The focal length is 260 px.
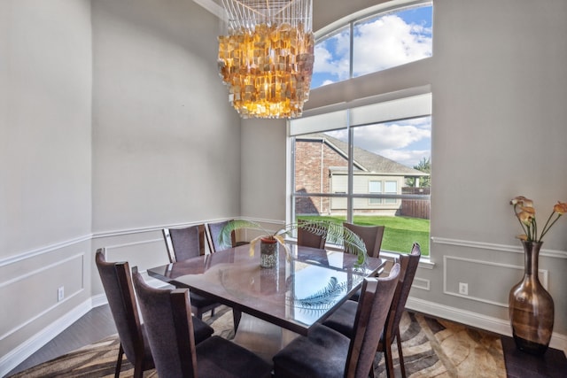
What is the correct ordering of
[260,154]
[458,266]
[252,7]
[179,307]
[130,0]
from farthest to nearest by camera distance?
[260,154], [130,0], [458,266], [252,7], [179,307]

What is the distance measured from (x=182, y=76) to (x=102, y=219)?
221 cm

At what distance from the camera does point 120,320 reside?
4.77 ft

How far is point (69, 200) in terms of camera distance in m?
2.65

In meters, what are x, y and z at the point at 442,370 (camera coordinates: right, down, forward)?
(1.20, 1.37, 1.99)

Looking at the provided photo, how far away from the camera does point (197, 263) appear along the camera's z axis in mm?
2148

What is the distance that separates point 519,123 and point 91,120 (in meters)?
4.40

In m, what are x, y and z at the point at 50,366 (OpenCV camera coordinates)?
(-1.80, 1.37, 2.03)

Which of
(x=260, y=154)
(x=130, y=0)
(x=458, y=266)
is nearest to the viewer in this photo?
(x=458, y=266)

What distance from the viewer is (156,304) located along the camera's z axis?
1097 millimetres

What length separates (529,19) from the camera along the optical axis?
2430mm

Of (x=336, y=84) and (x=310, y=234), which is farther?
(x=336, y=84)

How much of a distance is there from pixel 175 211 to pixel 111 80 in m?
1.80

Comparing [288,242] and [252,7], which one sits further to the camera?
[288,242]

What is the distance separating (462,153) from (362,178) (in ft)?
3.87

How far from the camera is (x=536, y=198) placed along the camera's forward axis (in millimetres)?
2396

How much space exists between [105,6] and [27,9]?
1.04m

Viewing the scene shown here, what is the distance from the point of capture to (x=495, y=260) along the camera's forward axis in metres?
2.57

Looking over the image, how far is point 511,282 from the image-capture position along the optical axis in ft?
8.18

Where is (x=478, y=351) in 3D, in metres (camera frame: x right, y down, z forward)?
(1.67, 1.38, 2.25)

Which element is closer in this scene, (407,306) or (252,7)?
(252,7)

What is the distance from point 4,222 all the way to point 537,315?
4296 mm

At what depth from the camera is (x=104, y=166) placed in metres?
3.07
